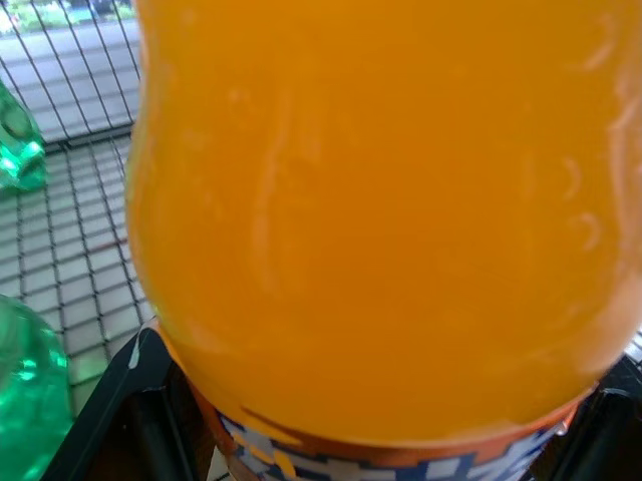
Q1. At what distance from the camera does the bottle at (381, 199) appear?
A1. Maybe 40 millimeters.

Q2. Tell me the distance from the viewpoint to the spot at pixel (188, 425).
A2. Estimated at 69 millimeters.

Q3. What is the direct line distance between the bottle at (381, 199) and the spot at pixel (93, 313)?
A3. 153 millimeters or so.

